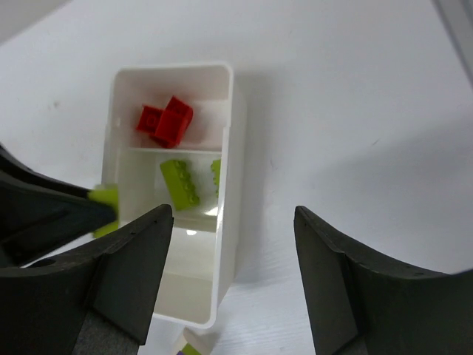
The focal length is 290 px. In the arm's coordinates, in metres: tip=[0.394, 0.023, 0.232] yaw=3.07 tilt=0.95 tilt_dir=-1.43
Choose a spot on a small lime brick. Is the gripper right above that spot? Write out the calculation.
Small lime brick: pixel (176, 175)
Spot straight below the gripper: (289, 199)
Gap right in the picture ≈ -0.133 m
Gap up in the picture ≈ 0.030 m
Picture right, in the arm's axes = (cos(yaw), sin(yaw)) = (cos(3.07), sin(3.07)) = (-0.997, 0.072)
Picture up, in the arm's axes = (-sin(yaw), cos(yaw)) = (-0.072, -0.997)
Move = gap right × picture right + gap up × picture up = -0.133 × (-0.997, 0.072) + 0.030 × (-0.072, -0.997) = (0.130, -0.039) m
Target = tip + move = (0.394, 0.023) + (0.130, -0.039) = (0.524, -0.016) m
Distance to move = √(0.130² + (-0.039)²) = 0.136 m
Lined up (within 0.02 m)? 0.136 ≥ 0.02, so no
